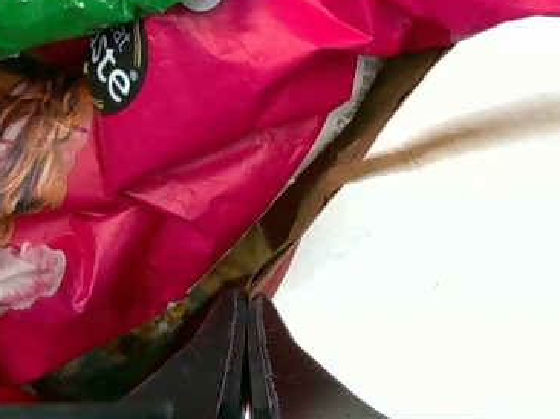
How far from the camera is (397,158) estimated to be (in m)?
0.43

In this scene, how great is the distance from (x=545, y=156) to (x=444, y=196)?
3.16 inches

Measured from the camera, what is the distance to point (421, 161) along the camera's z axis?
0.43 m

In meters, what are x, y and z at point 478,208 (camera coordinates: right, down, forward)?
(0.143, 0.000, 0.442)

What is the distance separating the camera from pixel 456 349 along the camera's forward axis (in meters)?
0.45

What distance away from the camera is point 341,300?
43.5 cm

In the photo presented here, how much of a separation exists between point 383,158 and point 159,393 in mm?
364

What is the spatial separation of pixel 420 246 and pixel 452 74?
124mm

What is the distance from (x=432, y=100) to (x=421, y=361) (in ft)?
0.62

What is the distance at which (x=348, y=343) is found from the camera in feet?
1.44

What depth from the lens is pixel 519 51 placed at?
437 millimetres

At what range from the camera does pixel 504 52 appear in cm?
43.6

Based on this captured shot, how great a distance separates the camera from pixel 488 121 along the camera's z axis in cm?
43.8

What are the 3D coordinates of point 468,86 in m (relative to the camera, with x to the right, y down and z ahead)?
(0.133, -0.087, 0.434)

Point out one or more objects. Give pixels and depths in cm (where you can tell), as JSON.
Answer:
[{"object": "pink-red packet", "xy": [256, 87]}, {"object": "twisted bag handle", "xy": [516, 126], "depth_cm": 44.1}]
